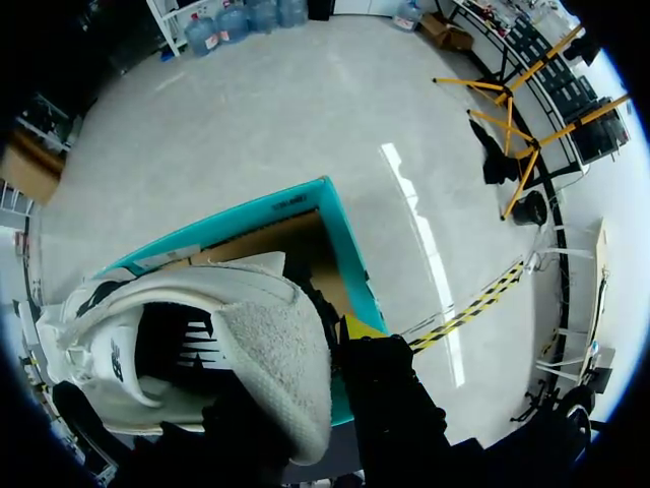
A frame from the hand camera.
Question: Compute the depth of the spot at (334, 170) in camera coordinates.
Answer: 1.16 m.

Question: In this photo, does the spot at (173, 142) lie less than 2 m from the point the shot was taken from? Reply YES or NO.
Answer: YES.

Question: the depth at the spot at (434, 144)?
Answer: 1.25 m.

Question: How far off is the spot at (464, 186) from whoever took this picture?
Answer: 1.24 m.

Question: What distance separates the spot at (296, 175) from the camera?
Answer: 1.13 m.

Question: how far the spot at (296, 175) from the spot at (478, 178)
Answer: 1.31 m.

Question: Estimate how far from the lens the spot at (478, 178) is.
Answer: 1.26 m.

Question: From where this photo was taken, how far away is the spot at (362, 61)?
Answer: 1.27 m.

